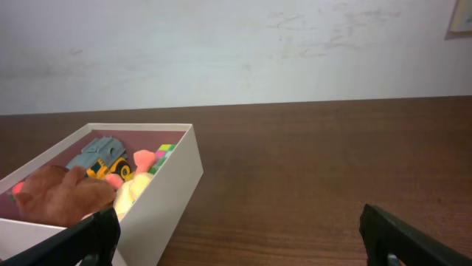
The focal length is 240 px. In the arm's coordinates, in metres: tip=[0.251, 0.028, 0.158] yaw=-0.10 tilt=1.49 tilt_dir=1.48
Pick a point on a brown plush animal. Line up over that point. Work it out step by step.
Brown plush animal: at (60, 196)
Spot straight below the gripper: below the picture
Gap right in the picture: about -0.212 m
Gap up in the picture: about 0.134 m
Picture right, in the arm's axes = (cos(yaw), sin(yaw)) = (cos(-0.10), sin(-0.10)) = (0.995, -0.100)
Picture up, in the arm's axes = (-sin(yaw), cos(yaw)) = (0.100, 0.995)
Move = gap right * picture right + gap up * picture up = -0.212 * (0.995, -0.100) + 0.134 * (0.100, 0.995) = (-0.198, 0.155) m
New position = tip + move = (0.251, 0.028) + (-0.198, 0.155) = (0.053, 0.183) m
Length of the move = sqrt((-0.198)^2 + 0.155^2) = 0.251 m
Lined up already (within 0.02 m)? 0.251 >= 0.02, so no
